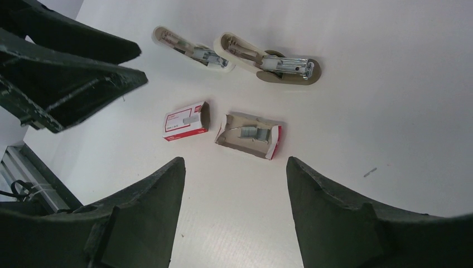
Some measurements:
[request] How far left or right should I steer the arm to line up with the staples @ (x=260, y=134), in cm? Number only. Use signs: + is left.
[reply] -2.7
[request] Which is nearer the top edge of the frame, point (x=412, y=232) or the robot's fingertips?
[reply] the robot's fingertips
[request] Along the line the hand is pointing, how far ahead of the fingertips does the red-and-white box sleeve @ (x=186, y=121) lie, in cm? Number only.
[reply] 12.4
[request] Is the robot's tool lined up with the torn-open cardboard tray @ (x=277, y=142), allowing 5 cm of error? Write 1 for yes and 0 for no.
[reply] 0
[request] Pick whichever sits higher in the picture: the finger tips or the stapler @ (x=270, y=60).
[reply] the stapler @ (x=270, y=60)
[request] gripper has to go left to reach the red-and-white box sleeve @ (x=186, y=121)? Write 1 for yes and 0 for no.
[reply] 1
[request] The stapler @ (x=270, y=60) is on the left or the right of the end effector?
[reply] right
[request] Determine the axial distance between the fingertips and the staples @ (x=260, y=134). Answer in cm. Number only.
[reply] 8.5
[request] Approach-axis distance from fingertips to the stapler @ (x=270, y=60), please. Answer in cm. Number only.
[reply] 14.2
